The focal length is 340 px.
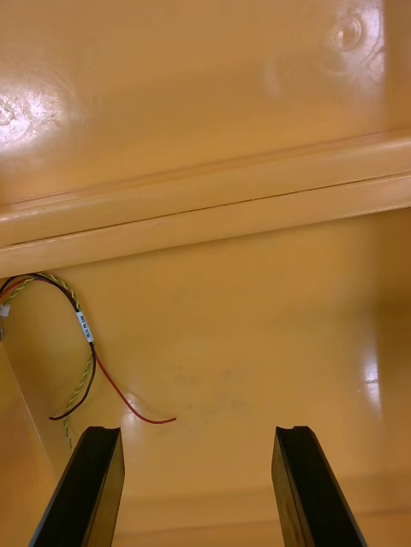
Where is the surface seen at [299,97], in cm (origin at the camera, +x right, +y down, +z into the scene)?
(6.0, -10.4, 19.8)

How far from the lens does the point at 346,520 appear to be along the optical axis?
6.9 cm

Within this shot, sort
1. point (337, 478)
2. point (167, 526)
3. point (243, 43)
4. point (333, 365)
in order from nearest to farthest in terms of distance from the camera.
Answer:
point (243, 43) < point (333, 365) < point (337, 478) < point (167, 526)

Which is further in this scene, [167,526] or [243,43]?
[167,526]

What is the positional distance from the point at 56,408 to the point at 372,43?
331 millimetres

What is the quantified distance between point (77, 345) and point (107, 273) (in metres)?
0.064

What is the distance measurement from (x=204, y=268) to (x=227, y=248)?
0.021m

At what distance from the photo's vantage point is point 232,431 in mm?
269

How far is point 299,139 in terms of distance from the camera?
0.204 metres

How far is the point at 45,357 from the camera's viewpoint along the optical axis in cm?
25.7

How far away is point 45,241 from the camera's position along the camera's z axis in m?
0.161

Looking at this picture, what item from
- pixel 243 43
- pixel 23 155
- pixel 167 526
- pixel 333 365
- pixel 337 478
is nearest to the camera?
pixel 243 43

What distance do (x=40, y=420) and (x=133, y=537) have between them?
144mm

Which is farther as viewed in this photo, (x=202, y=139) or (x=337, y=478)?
(x=337, y=478)

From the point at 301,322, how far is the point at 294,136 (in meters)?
0.124

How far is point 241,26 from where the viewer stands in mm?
188

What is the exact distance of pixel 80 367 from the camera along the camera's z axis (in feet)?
0.847

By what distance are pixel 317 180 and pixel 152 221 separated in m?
0.076

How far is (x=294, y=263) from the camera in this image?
0.746ft

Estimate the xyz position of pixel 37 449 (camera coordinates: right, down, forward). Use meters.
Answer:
(-0.134, 0.148, 0.278)

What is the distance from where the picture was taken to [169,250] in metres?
0.228

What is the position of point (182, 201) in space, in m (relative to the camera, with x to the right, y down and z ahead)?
(-0.007, -0.033, 0.153)

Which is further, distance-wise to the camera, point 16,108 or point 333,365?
point 333,365
